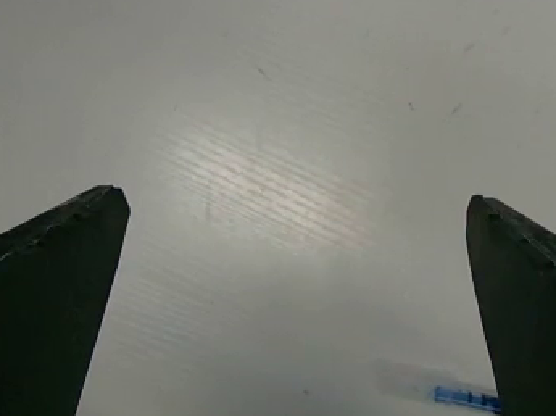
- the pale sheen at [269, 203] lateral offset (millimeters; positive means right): -22
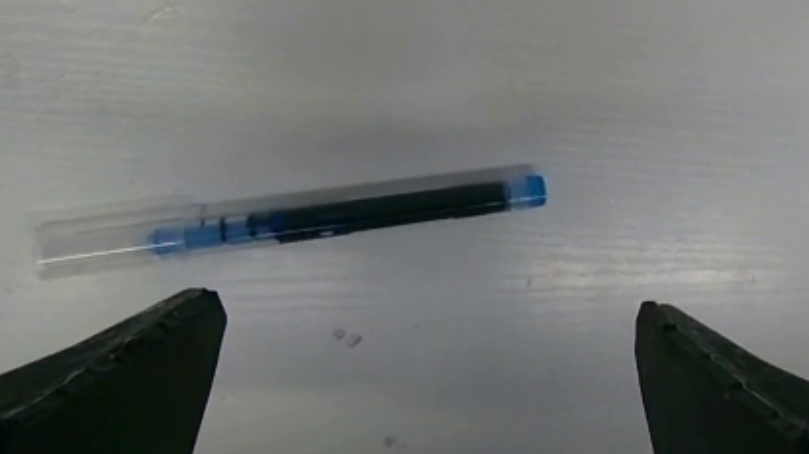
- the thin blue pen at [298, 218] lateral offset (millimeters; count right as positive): -38
